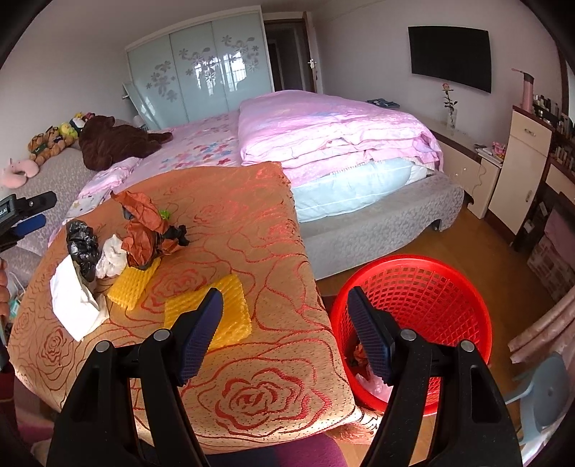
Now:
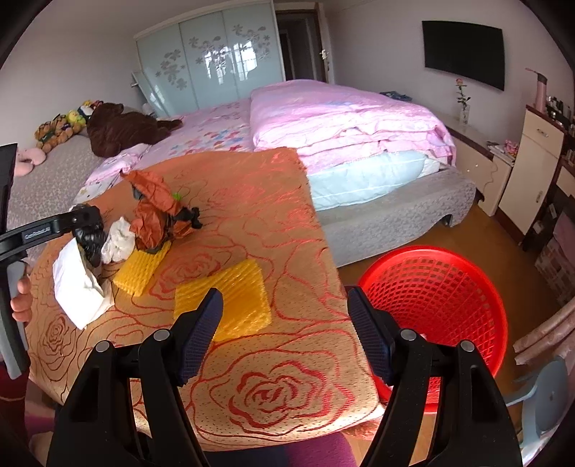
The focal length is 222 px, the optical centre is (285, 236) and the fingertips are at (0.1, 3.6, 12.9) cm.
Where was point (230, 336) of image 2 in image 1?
[214, 346]
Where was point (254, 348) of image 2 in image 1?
[237, 356]
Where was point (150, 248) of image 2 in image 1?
[140, 264]
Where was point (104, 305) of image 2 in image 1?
[99, 319]
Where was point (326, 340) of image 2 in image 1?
[303, 348]
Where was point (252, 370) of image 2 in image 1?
[235, 377]
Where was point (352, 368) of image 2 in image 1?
[328, 374]
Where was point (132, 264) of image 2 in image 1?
[124, 280]
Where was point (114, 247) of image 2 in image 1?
[108, 263]
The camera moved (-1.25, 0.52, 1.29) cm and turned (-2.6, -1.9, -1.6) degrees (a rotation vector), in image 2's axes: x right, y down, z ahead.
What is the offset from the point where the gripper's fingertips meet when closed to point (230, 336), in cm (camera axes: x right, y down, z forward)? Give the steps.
Match in image 1: (214, 346)
Lens distortion: too large to triangulate
Depth ≈ 14.7 cm
Right of the camera ≈ -4.0 cm
Down from the camera ≈ 7.3 cm
From the fingertips = (right, down, depth) − fingertips = (-4.0, 7.3, 14.7) − (0.1, 3.6, 12.9) = (-4.1, 3.7, 1.8) cm
Between the fingers? no
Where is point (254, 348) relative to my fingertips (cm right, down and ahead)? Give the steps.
Match in image 1: (237, 356)
Lens distortion: too large to triangulate
Depth ≈ 14.9 cm
Right of the camera ≈ -2.3 cm
Down from the camera ≈ 8.3 cm
From the fingertips = (right, down, depth) − fingertips = (-2.3, 8.3, 14.9) − (0.1, 3.6, 12.9) = (-2.4, 4.7, 2.0) cm
Between the fingers? no
